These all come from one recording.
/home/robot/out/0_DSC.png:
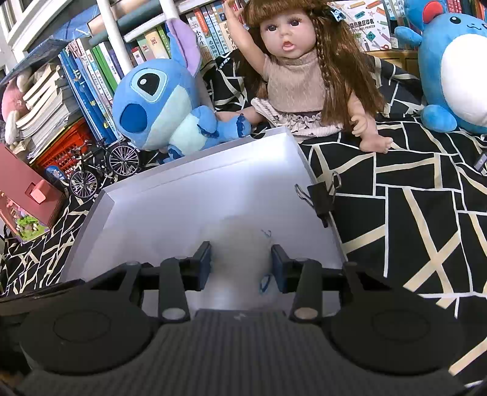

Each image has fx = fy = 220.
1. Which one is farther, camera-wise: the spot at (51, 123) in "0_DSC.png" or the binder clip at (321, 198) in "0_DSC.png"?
the spot at (51, 123) in "0_DSC.png"
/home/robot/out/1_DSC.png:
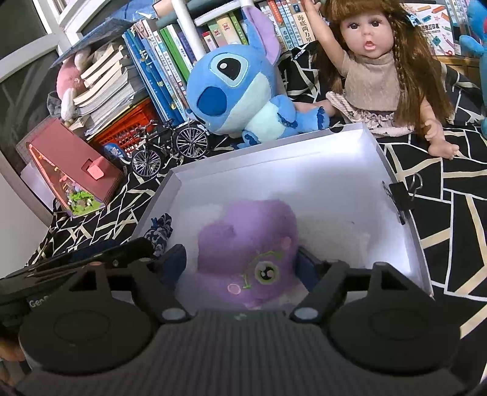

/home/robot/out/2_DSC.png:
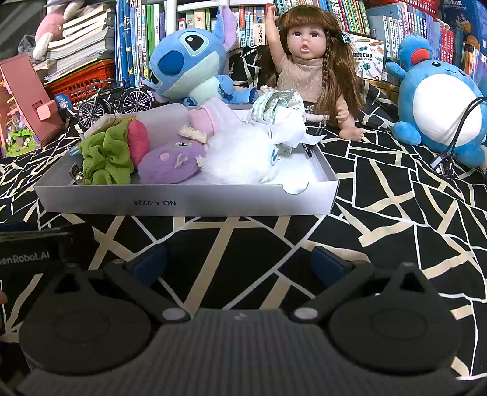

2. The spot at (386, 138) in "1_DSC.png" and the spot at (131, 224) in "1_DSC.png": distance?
412 mm
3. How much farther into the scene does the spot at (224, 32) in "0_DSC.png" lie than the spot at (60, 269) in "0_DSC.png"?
52 mm
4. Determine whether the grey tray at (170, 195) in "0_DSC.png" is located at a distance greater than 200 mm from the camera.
yes
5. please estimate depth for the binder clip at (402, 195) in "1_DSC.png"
158 mm
